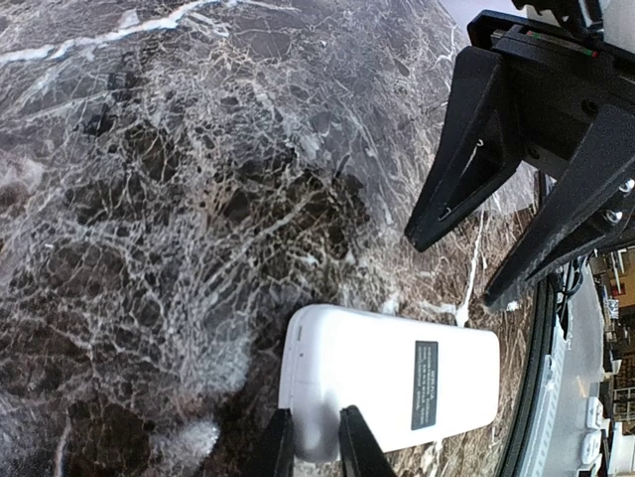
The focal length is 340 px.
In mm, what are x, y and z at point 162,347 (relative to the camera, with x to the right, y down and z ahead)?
(-43, 31, 89)

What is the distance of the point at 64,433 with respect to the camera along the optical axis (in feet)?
0.21

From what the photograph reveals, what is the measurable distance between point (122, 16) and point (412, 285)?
0.591 feet

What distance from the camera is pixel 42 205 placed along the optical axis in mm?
77

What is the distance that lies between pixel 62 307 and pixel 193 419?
5.0 centimetres

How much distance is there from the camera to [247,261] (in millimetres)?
114

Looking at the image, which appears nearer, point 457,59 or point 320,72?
point 457,59

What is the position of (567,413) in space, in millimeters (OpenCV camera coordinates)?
(324, 218, 303)

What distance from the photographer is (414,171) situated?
7.51 inches

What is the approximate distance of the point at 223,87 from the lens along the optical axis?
0.12 m

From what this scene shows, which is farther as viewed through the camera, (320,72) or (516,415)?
(516,415)

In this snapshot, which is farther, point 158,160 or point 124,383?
point 158,160

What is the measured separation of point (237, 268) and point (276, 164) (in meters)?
0.04

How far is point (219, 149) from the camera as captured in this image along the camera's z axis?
118 millimetres

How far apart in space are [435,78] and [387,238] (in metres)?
0.19

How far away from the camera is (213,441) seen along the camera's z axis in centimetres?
9.0

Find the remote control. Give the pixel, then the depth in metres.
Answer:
(357,373), 0.105 metres

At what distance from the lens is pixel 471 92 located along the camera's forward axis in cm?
10.5
